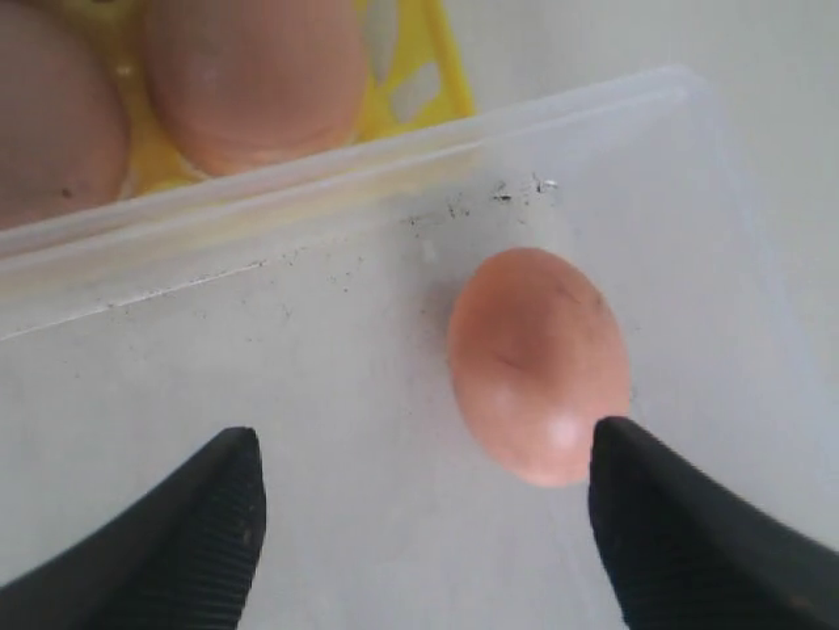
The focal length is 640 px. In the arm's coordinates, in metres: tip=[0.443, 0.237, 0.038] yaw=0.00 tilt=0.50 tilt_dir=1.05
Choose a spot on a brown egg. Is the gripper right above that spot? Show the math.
Brown egg: pixel (538, 355)
Where the gripper would land: (365, 429)
Error right in the image ≈ 0.031 m
Error up in the image ≈ 0.022 m
Image right, in the arm's axes = (cos(yaw), sin(yaw)) = (cos(0.00), sin(0.00)) = (1.000, 0.000)
Image up, in the arm's axes = (-sin(yaw), cos(yaw)) = (0.000, 1.000)
Move = error right × image right + error up × image up = 0.031 × (1.000, 0.000) + 0.022 × (0.000, 1.000) = (0.031, 0.022) m
New position = tip + move = (0.443, 0.237) + (0.031, 0.022) = (0.474, 0.259) m
Length of the move = √(0.031² + 0.022²) = 0.038 m
Lined up (within 0.02 m)? 0.038 ≥ 0.02, so no
